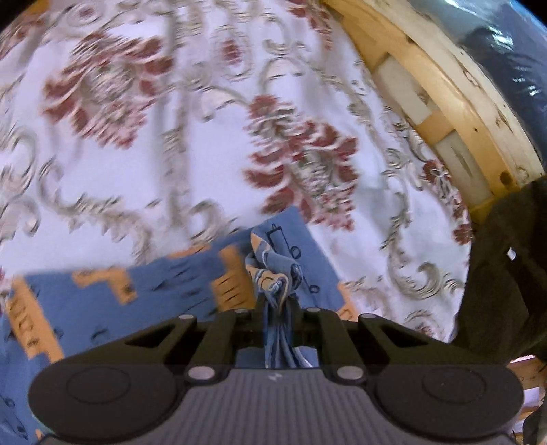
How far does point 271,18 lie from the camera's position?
0.865ft

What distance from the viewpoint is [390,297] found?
12.03 inches

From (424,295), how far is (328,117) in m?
0.274

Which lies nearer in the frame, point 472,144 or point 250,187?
point 250,187

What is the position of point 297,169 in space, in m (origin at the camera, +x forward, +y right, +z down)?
(0.294, 0.025, -0.080)

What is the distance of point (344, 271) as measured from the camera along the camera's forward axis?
27.1 centimetres

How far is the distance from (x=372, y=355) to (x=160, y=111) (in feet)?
0.900

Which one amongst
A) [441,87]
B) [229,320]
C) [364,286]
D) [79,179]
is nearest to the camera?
[229,320]

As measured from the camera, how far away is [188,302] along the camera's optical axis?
0.638 feet

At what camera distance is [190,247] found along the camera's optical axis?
207 millimetres

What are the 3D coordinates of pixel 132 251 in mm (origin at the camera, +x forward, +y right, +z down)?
(190, -122, 12)

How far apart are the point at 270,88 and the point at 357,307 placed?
0.283m

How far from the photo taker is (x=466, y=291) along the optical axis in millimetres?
270

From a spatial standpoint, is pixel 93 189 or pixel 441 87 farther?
pixel 441 87

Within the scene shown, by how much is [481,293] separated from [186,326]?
1.166ft

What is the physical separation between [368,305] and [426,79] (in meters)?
0.393

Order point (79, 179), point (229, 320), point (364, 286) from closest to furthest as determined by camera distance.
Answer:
point (229, 320), point (79, 179), point (364, 286)

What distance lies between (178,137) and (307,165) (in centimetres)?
15.3

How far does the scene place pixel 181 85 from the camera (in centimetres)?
22.4

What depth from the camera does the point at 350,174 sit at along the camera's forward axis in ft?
0.983

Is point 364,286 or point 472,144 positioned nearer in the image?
point 364,286

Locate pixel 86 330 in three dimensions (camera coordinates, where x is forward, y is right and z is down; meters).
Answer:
(0.146, -0.147, 0.072)

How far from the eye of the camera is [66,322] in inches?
5.47
